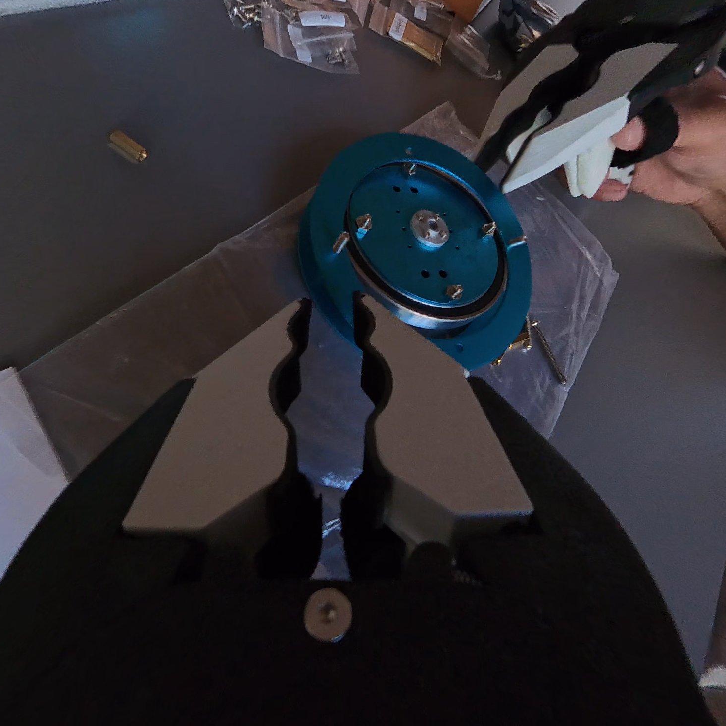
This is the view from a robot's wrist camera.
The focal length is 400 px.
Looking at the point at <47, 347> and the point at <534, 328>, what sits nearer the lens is the point at <47, 347>.
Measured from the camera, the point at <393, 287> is 16.7 centimetres away.
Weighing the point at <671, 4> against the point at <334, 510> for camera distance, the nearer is the point at <334, 510>.
